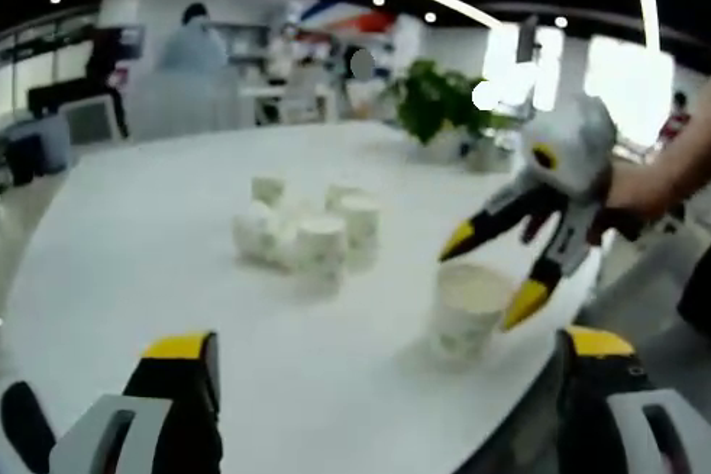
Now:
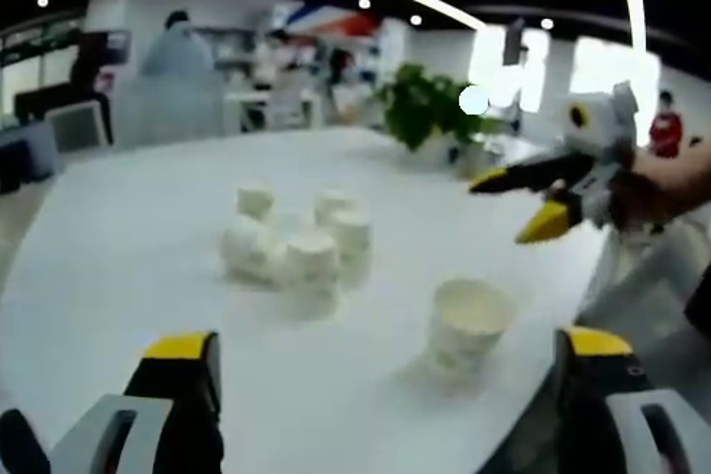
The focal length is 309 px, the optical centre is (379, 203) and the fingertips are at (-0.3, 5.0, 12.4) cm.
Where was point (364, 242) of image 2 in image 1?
[372, 227]
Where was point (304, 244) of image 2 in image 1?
[314, 226]
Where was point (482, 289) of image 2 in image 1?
[485, 271]
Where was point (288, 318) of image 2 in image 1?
[296, 300]
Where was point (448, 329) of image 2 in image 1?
[449, 310]
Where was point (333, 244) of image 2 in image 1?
[342, 227]
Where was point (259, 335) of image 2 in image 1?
[267, 317]
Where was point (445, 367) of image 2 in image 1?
[446, 348]
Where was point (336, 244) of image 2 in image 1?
[345, 228]
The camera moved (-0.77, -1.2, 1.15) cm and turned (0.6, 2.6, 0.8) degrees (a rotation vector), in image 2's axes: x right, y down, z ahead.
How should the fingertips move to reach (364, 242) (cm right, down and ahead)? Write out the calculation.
Same point in image 1: (372, 227)
Lens distortion: too large to triangulate
Depth by eye ≈ 36.3 cm
Right of the camera = (x - centre x) × depth / focal length = (364 - 379) × 36.3 / 309 = -1.8 cm
Down from the camera = (y - centre y) × depth / focal length = (242 - 203) × 36.3 / 309 = 4.6 cm
From the fingertips = (right, down, depth) - fingertips = (-1.8, 4.6, 36.3) - (-0.3, 5.0, 12.4) = (-1.5, -0.4, 23.9) cm
Between the fingers? no
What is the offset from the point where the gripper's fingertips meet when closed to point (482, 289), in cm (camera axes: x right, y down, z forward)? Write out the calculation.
Same point in image 1: (485, 271)
Lens distortion: small
With the camera's turn undone = (485, 271) rotated by (-0.6, -2.6, -0.8) degrees = (471, 272)
Shift in y = 272 - 289 = -17 px
Pixels from centre = 272 - 203 = 69 px
Depth = (focal length × move down - pixels from centre × move ahead) / shift = (309 × (-1.2) - 69 × 1.15) / (-17) = (-370.8 - 79.35) / (-17) = -450.15 / (-17) = 26.5 cm
Right of the camera ≈ 9.5 cm
Down from the camera ≈ 7.9 cm
From the fingertips = (right, down, depth) - fingertips = (9.5, 7.9, 26.5) - (-0.3, 5.0, 12.4) = (9.8, 2.9, 14.1) cm
Between the fingers? no
